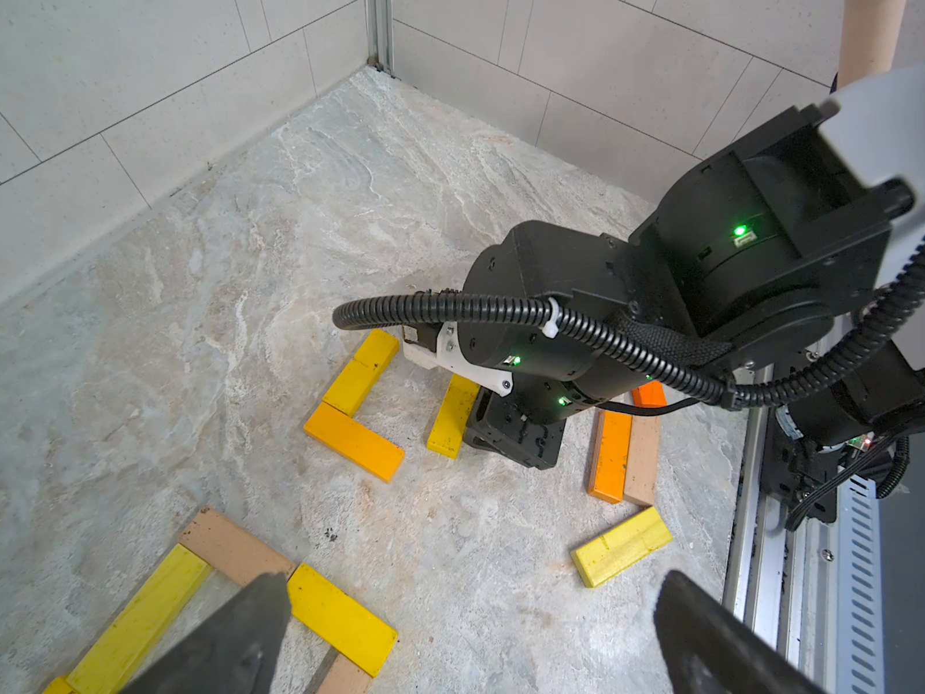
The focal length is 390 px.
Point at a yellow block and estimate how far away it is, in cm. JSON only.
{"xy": [104, 671], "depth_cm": 25.3}
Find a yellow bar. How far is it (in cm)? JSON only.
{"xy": [628, 543], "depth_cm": 33.7}
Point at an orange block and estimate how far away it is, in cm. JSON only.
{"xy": [613, 423], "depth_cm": 38.9}
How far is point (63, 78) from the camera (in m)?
0.357
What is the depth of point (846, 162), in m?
0.142
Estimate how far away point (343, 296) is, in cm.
42.9
